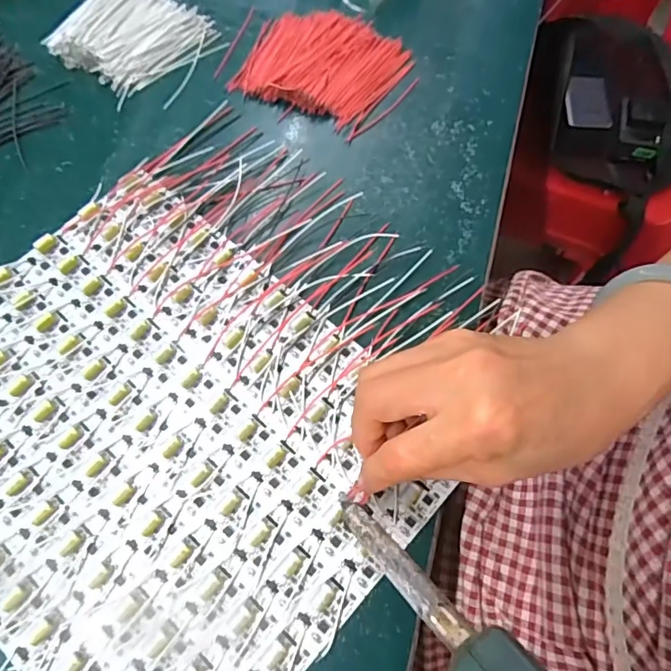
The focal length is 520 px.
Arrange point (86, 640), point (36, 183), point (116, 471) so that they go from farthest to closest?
point (36, 183) → point (116, 471) → point (86, 640)

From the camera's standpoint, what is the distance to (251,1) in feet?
1.441

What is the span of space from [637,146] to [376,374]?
59.5cm

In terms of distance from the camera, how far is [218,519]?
0.865 ft

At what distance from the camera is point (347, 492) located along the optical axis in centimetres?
27.6

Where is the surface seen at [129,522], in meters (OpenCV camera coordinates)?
(-0.109, 0.100, 0.259)

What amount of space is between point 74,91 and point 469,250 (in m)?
0.309

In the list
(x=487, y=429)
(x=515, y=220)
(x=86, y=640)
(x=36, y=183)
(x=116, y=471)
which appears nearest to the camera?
(x=487, y=429)

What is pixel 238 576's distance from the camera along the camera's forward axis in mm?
252

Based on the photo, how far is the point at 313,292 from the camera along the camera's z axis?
0.326 m

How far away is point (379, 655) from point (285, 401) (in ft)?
0.460

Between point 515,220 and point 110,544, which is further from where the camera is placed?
point 515,220

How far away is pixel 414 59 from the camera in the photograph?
42.1 centimetres

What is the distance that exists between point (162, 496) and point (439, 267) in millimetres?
219

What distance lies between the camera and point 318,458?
0.283 metres

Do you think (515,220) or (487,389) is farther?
(515,220)

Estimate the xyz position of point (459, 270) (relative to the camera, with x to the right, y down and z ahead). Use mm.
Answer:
(75, -38, 334)

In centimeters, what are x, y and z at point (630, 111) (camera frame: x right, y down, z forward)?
(34.4, -25.8, 67.5)

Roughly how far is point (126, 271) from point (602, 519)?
1.090ft

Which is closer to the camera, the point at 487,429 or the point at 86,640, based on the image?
the point at 487,429

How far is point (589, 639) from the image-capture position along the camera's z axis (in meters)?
0.305

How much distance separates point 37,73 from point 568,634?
52.7 centimetres

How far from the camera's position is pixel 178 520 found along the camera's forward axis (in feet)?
0.858
